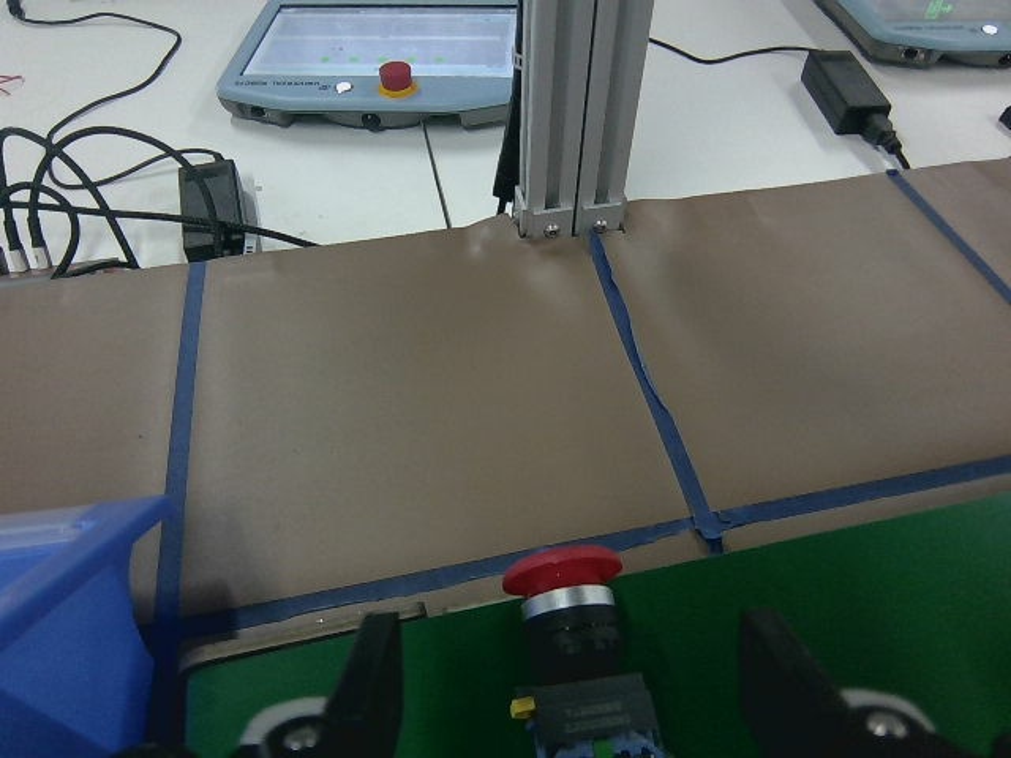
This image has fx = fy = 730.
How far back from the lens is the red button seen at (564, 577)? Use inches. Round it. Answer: Approximately 10 in.
